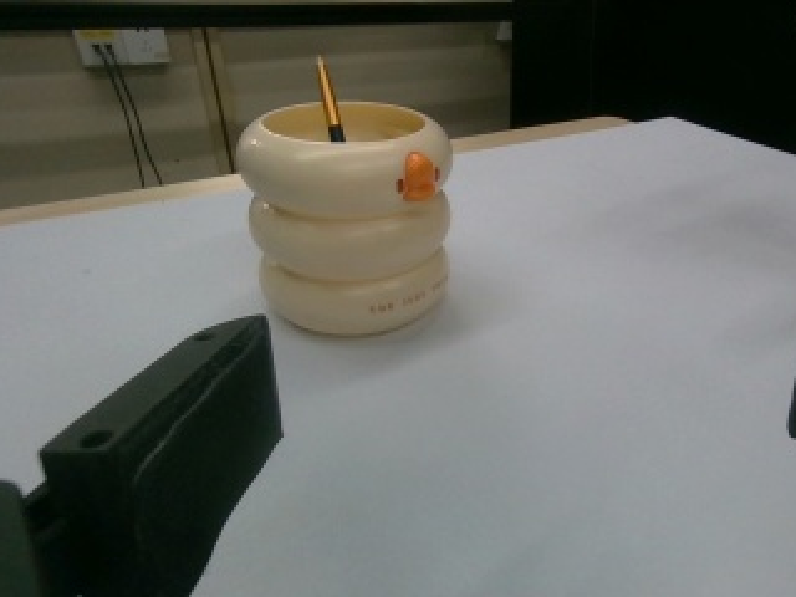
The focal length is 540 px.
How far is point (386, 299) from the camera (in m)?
0.265
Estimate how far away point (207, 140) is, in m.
1.388
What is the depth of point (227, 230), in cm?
37.3
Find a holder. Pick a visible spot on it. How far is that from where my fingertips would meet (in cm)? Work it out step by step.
Where the fingertips would meet: pixel (523, 334), depth ≈ 11.4 cm
Holder: pixel (349, 225), depth ≈ 24.4 cm
Ahead = object depth − fingertip depth = 24.4 − 11.4 = 13.0 cm
Right of the fingertips ≈ -6.8 cm
Down from the fingertips ≈ -4.1 cm
Straight-line distance = √(ahead² + right² + down²) = √(13.0² + (-6.8)² + (-4.1)²) = 15.2 cm
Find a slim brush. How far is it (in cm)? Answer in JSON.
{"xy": [329, 105], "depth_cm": 28.4}
